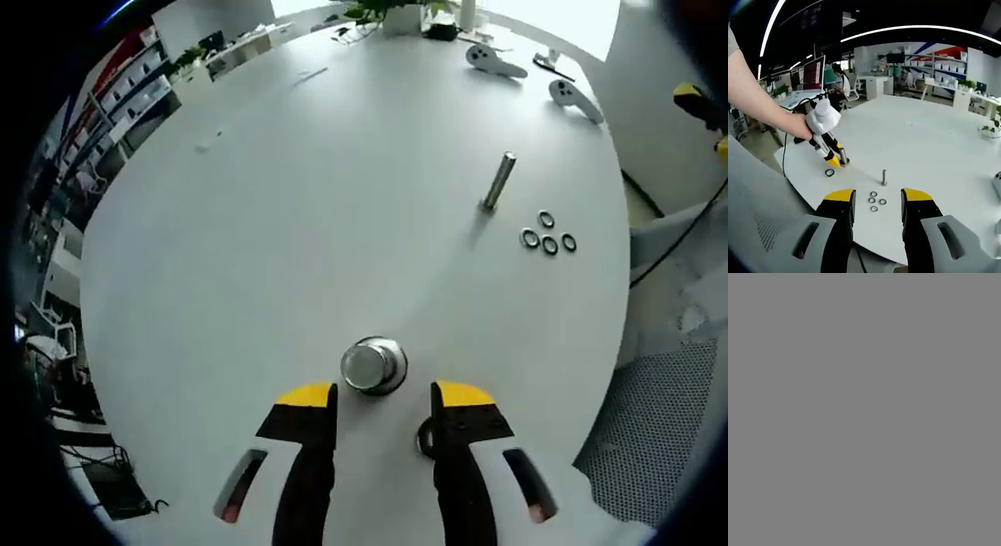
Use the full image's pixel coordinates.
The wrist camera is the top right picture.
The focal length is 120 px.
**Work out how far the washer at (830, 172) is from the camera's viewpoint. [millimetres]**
About 370 mm from the camera.

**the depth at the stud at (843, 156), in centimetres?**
37.6 cm.

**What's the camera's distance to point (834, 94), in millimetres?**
I'd say 2572 mm.

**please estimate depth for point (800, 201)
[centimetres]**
28.3 cm from the camera.

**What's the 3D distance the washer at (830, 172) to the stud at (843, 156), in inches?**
I get 2.8 in.

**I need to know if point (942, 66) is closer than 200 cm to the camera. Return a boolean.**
False

